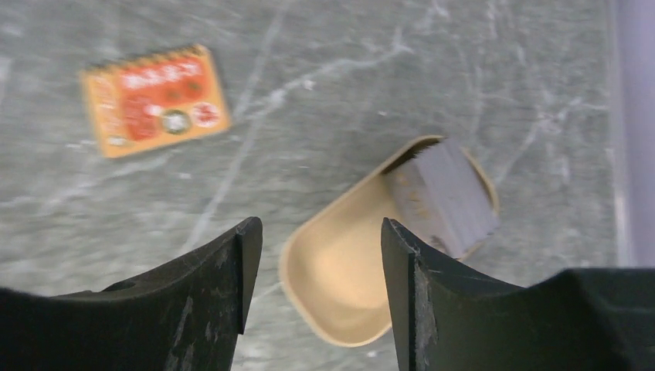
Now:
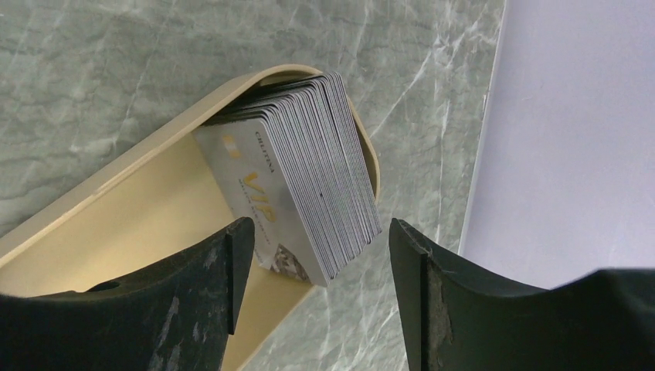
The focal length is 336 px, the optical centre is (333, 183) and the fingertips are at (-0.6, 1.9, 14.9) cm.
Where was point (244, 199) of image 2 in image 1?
[409, 209]
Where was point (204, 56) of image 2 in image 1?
[387, 143]
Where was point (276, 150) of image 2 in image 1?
[422, 173]
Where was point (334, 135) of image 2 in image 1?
[455, 166]
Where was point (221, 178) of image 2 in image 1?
[396, 202]
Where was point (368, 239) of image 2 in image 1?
[489, 230]
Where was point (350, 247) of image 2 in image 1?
[476, 233]
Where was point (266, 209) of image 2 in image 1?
[423, 212]
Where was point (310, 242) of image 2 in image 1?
[448, 225]
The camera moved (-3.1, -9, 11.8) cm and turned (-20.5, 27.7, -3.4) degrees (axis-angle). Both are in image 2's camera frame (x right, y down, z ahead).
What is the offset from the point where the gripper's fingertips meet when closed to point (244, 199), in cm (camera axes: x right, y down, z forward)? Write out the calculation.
In image 1: (409, 209)
Lens distortion: small
Without the rotation = (409, 209) rotated by (20.5, -27.7, 3.4) degrees = (243, 83)
Parallax in y = 83 - 199 = -116 px
Pixels from centre = 83 - 183 = -100 px
Depth = (focal length * move down - pixels from centre * move ahead) / parallax = (336 * (-9) - (-100) * 11.8) / (-116) = (-3024 - (-1180)) / (-116) = -1844 / (-116) = 15.9 cm
Right of the camera = (x - centre x) * depth / focal length = (244 - 333) * 15.9 / 336 = -4.2 cm
Down from the camera = (y - centre y) * depth / focal length = (199 - 183) * 15.9 / 336 = 0.8 cm
From the fingertips = (right, down, depth) - fingertips = (-4.2, 0.8, 15.9) - (-0.6, 1.9, 14.9) = (-3.6, -1.1, 1.0) cm
Is that point where the fingertips would close? maybe
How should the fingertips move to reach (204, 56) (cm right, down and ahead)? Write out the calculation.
In image 1: (387, 143)
Lens distortion: small
Without the rotation = (387, 143) rotated by (20.5, -27.7, 3.4) degrees = (222, 1)
Parallax in y = 1 - 56 = -55 px
Pixels from centre = 1 - 183 = -182 px
Depth = (focal length * move down - pixels from centre * move ahead) / parallax = (336 * (-9) - (-182) * 11.8) / (-55) = (-3024 - (-2147.6)) / (-55) = -876.4 / (-55) = 15.9 cm
Right of the camera = (x - centre x) * depth / focal length = (204 - 333) * 15.9 / 336 = -6.1 cm
Down from the camera = (y - centre y) * depth / focal length = (56 - 183) * 15.9 / 336 = -6.0 cm
From the fingertips = (right, down, depth) - fingertips = (-6.1, -6.0, 15.9) - (-0.6, 1.9, 14.9) = (-5.5, -7.9, 1.0) cm
Is that point where the fingertips would close? no
